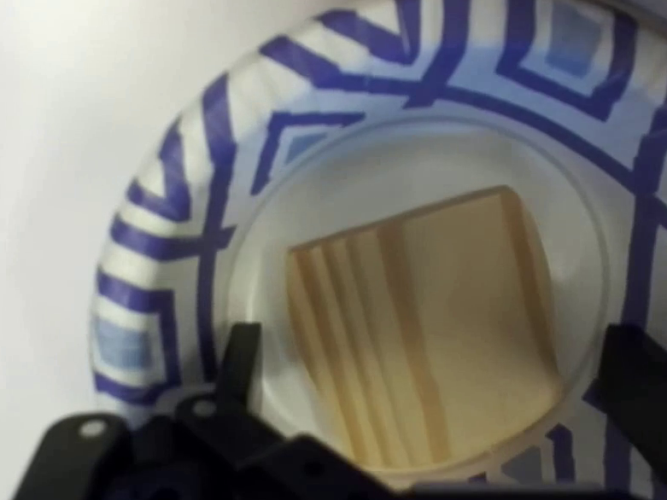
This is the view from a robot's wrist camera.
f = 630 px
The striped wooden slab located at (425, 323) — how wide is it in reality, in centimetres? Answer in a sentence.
The physical width of the striped wooden slab located at (425, 323) comes out to 6.3 centimetres.
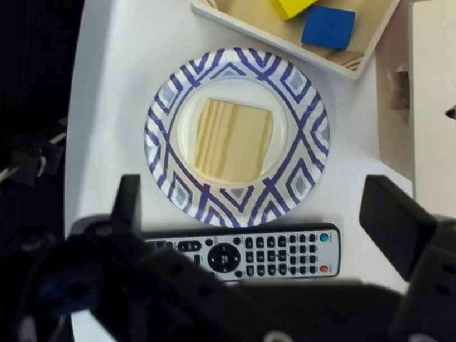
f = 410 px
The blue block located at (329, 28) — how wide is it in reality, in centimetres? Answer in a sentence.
The physical width of the blue block located at (329, 28) comes out to 3.7 centimetres.
